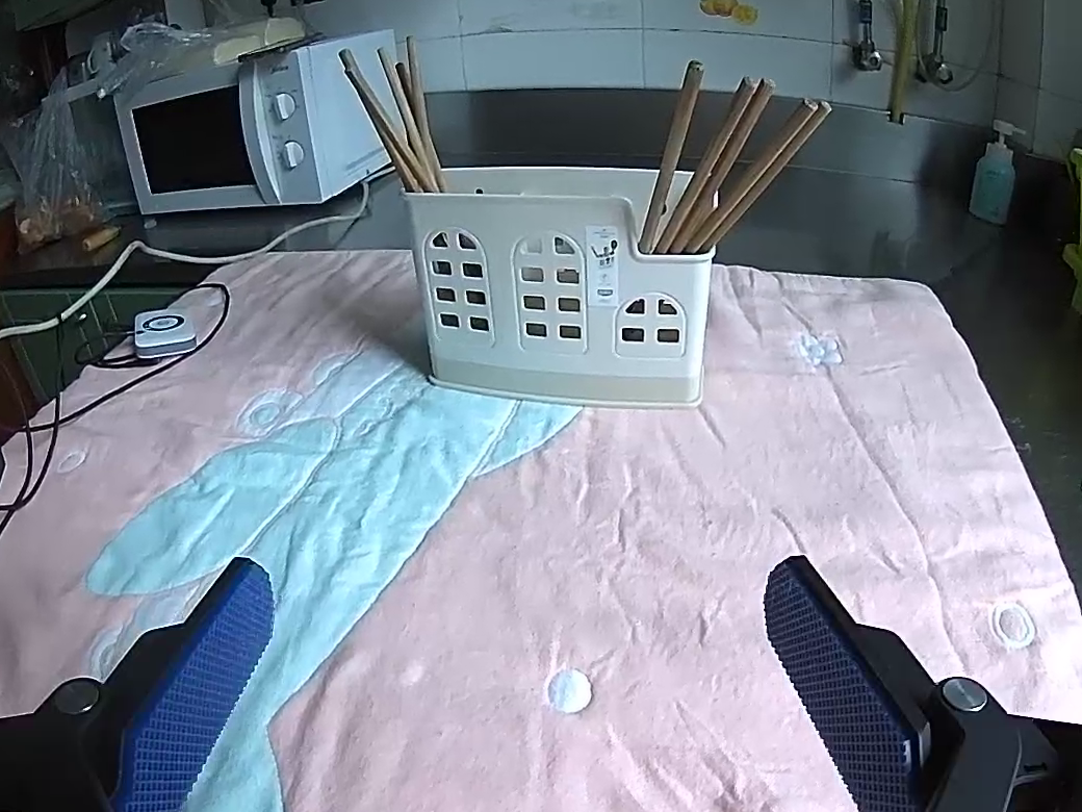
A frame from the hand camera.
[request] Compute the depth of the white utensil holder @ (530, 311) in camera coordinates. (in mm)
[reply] I'd say 405 millimetres.
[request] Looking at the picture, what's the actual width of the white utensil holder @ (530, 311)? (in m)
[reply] Approximately 0.186 metres.
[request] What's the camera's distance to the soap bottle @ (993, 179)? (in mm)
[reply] Around 743 millimetres.
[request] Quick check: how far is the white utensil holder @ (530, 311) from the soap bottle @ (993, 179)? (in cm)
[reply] I'd say 84.6 centimetres.
